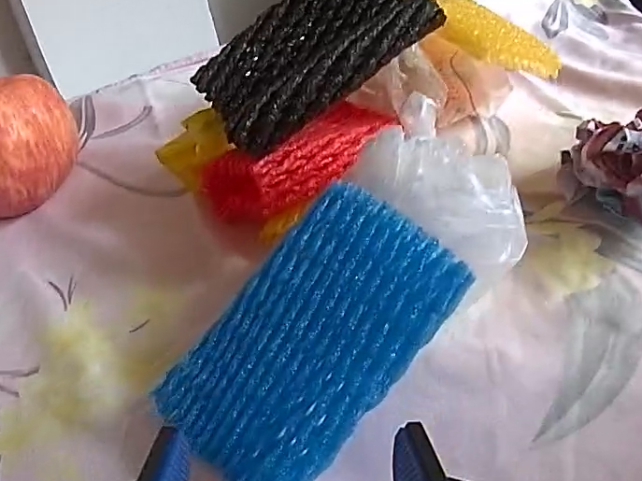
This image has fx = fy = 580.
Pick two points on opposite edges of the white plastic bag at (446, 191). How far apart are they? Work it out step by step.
Real span ≈ 5.8 cm
Edge pixels: (388, 127), (514, 265)
Span in the image = √((514 - 388)² + (265 - 127)²) = 187 px
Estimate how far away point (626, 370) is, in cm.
16.6
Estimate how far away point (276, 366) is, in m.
0.157
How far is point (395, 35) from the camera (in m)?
0.192
